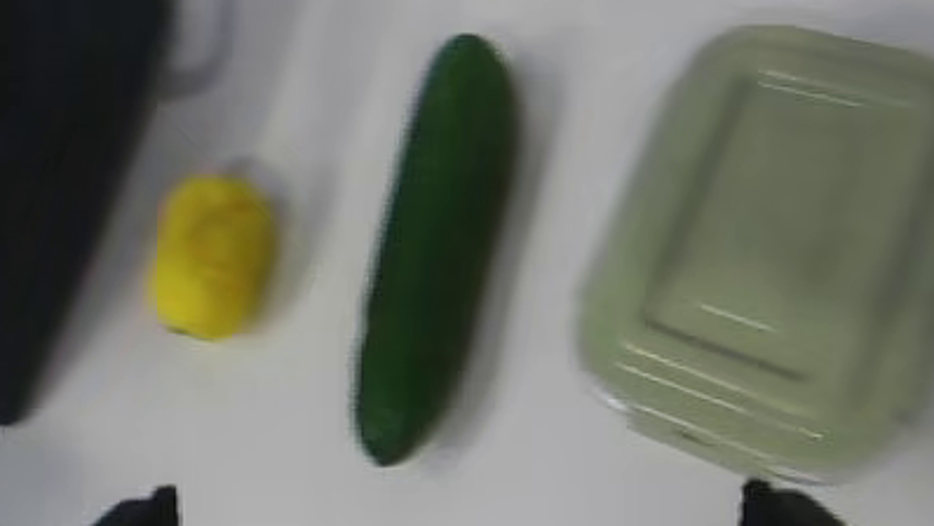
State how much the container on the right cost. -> I can't tell its price from the photo.
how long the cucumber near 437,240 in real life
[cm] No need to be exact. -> about 17 centimeters
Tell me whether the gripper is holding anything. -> No, it isn't.
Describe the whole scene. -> A long dark green cucumber lies on a white surface, with a small lumpy yellow object to its left and a pale green container with rounded corners to its right. A large black object fills the upper left edge, and dark gripper tips show at the bottom corners. The picture is somewhat blurry.
